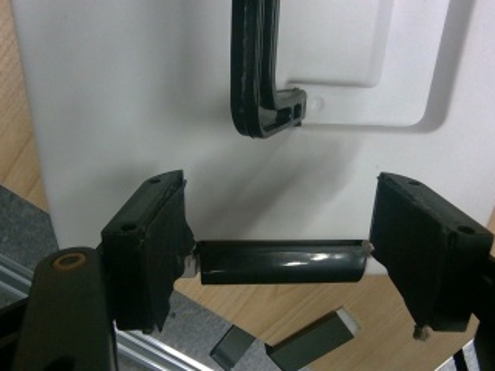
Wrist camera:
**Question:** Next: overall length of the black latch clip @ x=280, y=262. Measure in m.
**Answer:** 0.066 metres

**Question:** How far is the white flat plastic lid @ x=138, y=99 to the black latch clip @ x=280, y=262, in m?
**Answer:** 0.080 metres

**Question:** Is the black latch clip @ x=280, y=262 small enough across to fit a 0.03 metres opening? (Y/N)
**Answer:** Y

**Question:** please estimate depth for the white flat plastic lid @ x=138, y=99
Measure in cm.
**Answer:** 11.1 centimetres

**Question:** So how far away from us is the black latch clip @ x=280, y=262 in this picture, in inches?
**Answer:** 5.2 inches

